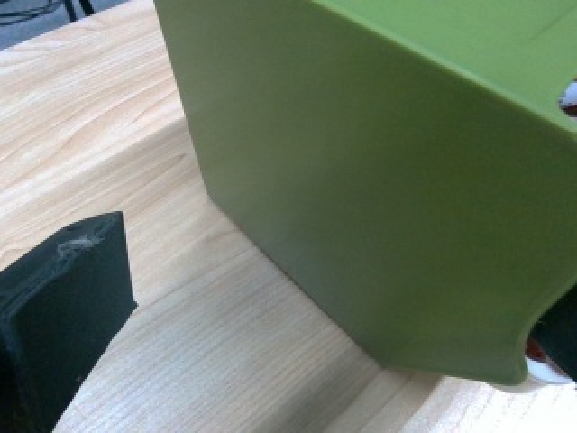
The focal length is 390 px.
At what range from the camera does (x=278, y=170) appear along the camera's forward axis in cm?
12.9

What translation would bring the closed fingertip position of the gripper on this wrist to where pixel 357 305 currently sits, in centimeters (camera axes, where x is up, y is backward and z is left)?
(-2.4, -2.6, -1.7)

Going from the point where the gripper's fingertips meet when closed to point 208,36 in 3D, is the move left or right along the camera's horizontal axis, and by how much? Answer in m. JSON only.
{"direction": "left", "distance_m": 0.031}

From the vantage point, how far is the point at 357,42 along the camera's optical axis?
0.074 m

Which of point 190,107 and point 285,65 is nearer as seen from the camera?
point 285,65

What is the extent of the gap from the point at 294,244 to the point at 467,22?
9.8cm

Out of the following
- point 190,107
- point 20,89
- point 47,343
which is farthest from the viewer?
point 20,89

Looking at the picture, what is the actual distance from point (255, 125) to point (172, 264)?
0.307ft

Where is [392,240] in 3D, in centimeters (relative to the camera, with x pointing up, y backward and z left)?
(-0.6, -10.1, -2.7)

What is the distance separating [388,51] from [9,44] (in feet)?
5.767

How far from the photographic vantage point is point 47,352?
62mm

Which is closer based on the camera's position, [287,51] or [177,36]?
[287,51]

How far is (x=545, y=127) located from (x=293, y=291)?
0.444 feet

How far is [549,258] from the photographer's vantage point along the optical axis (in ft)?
0.222

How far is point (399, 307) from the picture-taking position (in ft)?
0.385

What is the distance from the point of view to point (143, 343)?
0.166 metres

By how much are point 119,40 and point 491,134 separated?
12.27 inches

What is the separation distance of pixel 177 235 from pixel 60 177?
0.083 meters

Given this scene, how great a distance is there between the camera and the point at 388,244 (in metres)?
0.103

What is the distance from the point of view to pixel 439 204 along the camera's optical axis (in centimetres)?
8.1

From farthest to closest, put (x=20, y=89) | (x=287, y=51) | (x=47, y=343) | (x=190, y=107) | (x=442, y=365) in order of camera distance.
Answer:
1. (x=20, y=89)
2. (x=190, y=107)
3. (x=442, y=365)
4. (x=287, y=51)
5. (x=47, y=343)

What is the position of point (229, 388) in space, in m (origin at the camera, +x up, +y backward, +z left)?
(-0.069, -0.155, 0.023)

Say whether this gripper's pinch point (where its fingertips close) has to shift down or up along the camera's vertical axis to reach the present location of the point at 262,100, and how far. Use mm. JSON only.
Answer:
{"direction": "up", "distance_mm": 41}

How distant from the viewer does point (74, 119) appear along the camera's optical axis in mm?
247

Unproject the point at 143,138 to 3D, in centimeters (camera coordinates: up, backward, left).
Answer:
(4.8, -23.6, 8.8)

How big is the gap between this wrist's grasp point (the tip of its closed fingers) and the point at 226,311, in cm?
7.8

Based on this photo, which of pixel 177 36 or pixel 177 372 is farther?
pixel 177 372
